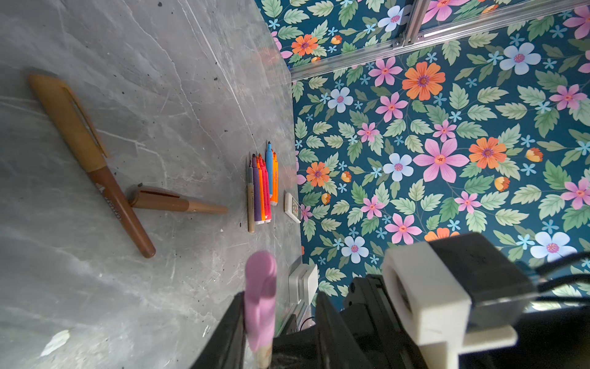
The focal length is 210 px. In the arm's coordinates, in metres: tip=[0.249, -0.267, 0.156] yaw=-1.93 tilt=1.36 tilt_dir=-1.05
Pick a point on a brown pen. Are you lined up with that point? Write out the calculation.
Brown pen: pixel (58, 99)
Where the gripper would land if it went straight down: (281, 306)
Error right in the image ~ -0.052 m
Error up in the image ~ 0.109 m
Image right, in the arm's axes = (cos(yaw), sin(yaw)) = (cos(-1.93), sin(-1.93)) = (-0.352, -0.936)
Image up, in the arm's axes = (-sin(yaw), cos(yaw)) = (0.936, -0.352)
Move = error right * image right + error up * image up = -0.052 * (-0.352, -0.936) + 0.109 * (0.936, -0.352) = (0.120, 0.010) m
Goal = tip + move = (0.249, -0.267) + (0.120, 0.010) = (0.369, -0.257) m
Distance to move = sqrt(0.120**2 + 0.010**2) = 0.120 m
Lined up (within 0.02 m)? 0.120 >= 0.02, so no
